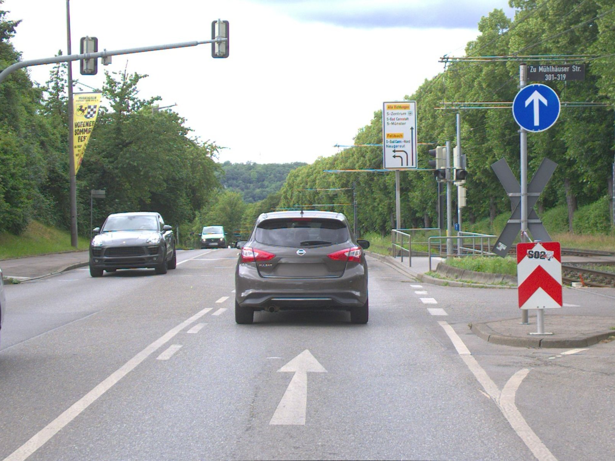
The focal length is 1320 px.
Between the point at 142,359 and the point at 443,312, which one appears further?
the point at 443,312

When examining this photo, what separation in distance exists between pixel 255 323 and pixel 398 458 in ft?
28.9

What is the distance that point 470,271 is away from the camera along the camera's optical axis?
29.7 meters

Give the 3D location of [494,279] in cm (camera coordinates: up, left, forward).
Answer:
(-105, -404, 2831)

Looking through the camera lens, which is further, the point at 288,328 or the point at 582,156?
the point at 582,156

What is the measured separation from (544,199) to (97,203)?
81.8ft

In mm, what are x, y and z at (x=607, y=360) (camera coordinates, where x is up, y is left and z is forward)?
(-1312, -3035, 13272)

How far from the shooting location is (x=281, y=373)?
12.2 meters

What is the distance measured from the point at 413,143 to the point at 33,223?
15346 mm

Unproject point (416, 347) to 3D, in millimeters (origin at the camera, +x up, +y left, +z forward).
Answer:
(-1298, -1214, 14682)

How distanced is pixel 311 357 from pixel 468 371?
1.89 m

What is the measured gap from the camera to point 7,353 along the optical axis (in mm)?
13164

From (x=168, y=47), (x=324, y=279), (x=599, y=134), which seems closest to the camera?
(x=324, y=279)

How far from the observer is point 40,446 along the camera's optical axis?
851 centimetres

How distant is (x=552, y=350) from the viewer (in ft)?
47.0

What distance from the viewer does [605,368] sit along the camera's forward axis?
12.6 m

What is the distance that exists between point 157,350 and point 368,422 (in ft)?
16.6

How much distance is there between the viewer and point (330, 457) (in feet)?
26.8

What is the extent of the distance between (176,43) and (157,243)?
509 cm

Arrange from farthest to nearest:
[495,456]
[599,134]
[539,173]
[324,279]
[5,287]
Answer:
[539,173] → [599,134] → [324,279] → [5,287] → [495,456]

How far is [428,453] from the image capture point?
8332 millimetres

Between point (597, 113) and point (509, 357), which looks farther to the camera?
point (597, 113)

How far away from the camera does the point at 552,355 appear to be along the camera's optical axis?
47.3 feet
